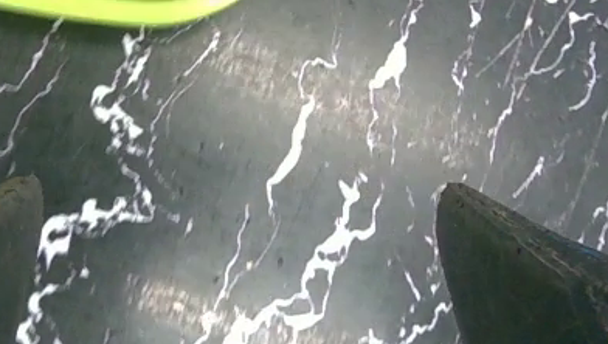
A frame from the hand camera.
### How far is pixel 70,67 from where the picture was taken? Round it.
about 0.32 m

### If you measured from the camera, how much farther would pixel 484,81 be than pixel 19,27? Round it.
about 0.06 m

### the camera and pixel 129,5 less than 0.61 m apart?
yes

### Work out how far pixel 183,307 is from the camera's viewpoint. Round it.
about 0.34 m

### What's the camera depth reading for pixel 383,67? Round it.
about 0.35 m

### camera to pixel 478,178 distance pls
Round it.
about 0.37 m

